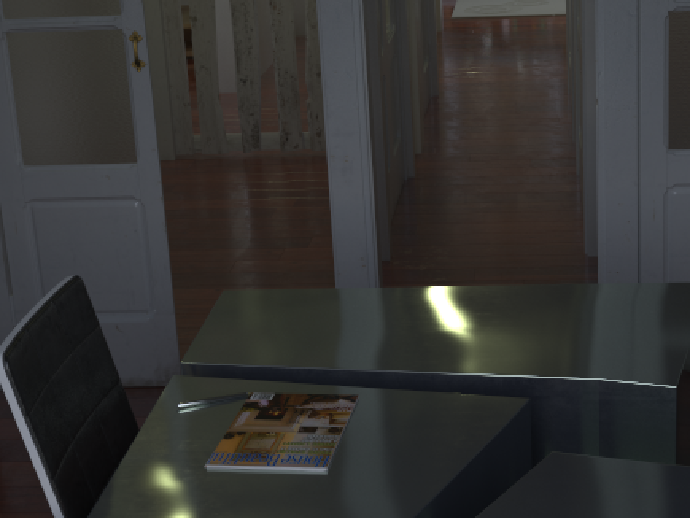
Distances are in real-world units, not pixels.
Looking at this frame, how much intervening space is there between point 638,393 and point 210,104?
15.5 ft

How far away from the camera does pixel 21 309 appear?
451 centimetres

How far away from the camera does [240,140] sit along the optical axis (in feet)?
23.8

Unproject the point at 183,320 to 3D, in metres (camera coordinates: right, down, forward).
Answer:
(-0.57, 0.22, 5.09)

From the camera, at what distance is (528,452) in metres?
2.74

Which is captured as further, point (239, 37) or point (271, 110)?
point (271, 110)

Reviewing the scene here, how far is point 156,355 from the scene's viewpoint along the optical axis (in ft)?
14.8

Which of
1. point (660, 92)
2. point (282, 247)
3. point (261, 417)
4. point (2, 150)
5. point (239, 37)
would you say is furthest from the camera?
point (239, 37)

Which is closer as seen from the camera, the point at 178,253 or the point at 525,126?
the point at 178,253

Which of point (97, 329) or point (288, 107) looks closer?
point (97, 329)

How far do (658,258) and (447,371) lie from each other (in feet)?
5.01

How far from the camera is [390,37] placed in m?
6.17

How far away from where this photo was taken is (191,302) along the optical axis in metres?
5.25

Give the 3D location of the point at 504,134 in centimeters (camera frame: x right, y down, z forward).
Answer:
(84, -66, 736)

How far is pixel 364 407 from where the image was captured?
273cm

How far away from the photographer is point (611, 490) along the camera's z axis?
2.35m

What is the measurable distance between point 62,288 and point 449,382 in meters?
0.79

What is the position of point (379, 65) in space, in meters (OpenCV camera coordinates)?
(0.13, -0.73, 5.31)

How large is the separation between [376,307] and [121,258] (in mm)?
1414

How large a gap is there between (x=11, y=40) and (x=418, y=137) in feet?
10.3

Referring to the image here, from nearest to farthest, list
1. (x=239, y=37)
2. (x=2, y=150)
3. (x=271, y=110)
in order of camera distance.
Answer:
1. (x=2, y=150)
2. (x=239, y=37)
3. (x=271, y=110)

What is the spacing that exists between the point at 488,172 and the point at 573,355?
12.6ft

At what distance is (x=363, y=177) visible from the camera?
4222 mm
